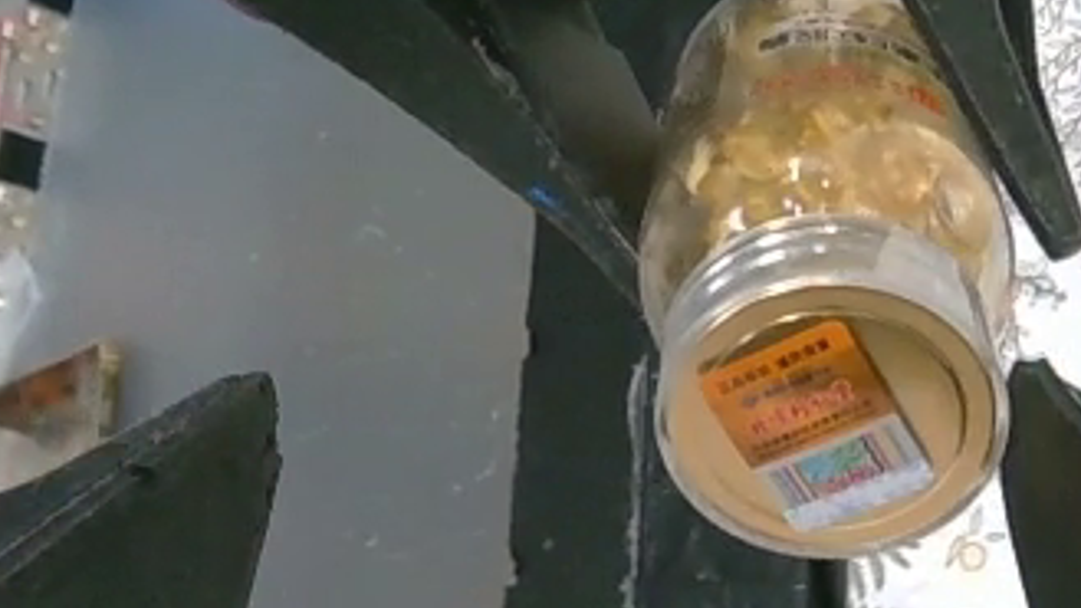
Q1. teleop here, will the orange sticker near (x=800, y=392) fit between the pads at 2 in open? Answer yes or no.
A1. Yes.

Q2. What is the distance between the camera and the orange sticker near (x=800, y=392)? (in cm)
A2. 14.4 cm.

